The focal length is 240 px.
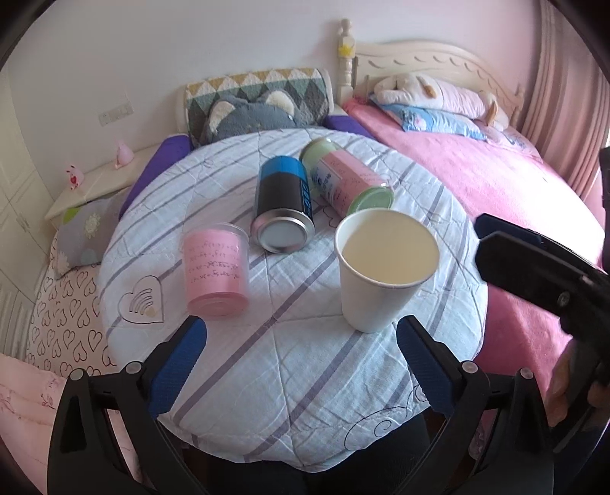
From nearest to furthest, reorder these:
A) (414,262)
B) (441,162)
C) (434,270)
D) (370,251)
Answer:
(434,270) < (414,262) < (370,251) < (441,162)

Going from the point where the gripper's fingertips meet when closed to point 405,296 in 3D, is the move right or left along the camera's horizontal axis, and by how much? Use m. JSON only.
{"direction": "right", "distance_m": 0.067}

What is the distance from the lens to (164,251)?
0.835 ft

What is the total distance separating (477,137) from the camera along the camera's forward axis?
91.6 centimetres

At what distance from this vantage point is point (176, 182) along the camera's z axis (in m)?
0.36

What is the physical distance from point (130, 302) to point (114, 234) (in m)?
0.15

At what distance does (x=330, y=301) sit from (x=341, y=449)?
0.14 meters

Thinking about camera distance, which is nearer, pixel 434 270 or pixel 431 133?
pixel 434 270

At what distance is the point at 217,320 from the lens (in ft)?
0.65

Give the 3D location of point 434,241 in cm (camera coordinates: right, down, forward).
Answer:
(9.3, -0.6, 14.3)

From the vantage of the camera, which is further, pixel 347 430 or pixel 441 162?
pixel 441 162

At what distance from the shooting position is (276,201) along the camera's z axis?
22.1 centimetres

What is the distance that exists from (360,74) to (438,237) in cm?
118.4

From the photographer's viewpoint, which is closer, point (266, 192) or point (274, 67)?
point (266, 192)

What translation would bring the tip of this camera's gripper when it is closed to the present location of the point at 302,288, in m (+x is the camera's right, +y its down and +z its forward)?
(0.003, 0.002, 0.092)

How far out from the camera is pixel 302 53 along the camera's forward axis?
2.900ft

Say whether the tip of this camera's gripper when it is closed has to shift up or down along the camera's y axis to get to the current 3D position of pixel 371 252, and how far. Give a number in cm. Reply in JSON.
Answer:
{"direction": "up", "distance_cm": 3.3}

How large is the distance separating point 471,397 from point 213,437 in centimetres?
18.5

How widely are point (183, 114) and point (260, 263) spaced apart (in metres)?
1.01

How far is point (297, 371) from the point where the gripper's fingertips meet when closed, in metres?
0.07

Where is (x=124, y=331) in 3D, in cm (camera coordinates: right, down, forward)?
(-18.3, 8.5, 18.5)

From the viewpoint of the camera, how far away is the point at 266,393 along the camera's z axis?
158mm

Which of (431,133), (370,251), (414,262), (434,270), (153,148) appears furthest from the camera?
(153,148)

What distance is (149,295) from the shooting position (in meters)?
0.21

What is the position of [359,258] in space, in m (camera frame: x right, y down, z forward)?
(0.045, 0.006, 0.173)

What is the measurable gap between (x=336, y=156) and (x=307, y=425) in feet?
0.92

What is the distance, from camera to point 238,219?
28.7cm
